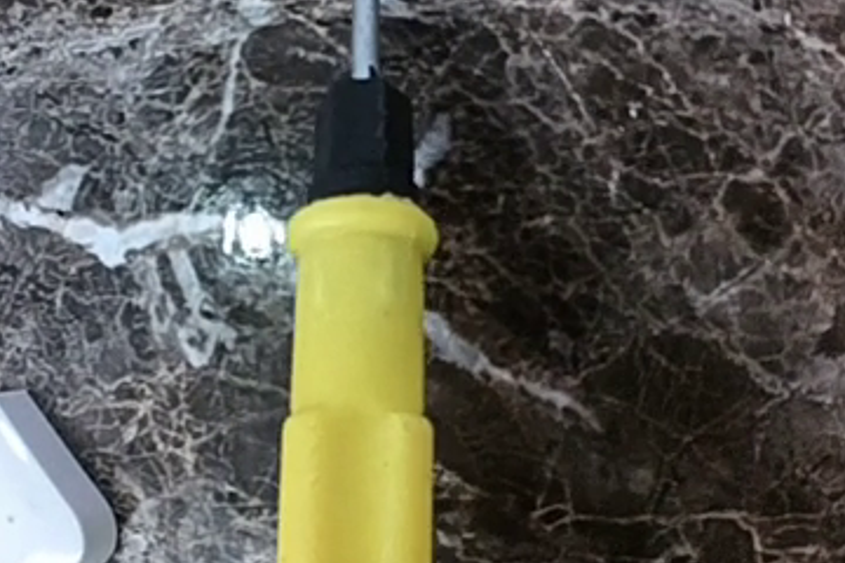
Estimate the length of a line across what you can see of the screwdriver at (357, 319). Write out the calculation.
True size: about 1.4 cm
Edge pixels: (296, 318), (420, 322)
Apparent size = sqrt((420 - 296)^2 + (322 - 318)^2) = 124 px
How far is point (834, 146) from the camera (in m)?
0.097
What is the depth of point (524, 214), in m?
0.114
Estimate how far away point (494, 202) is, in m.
0.116
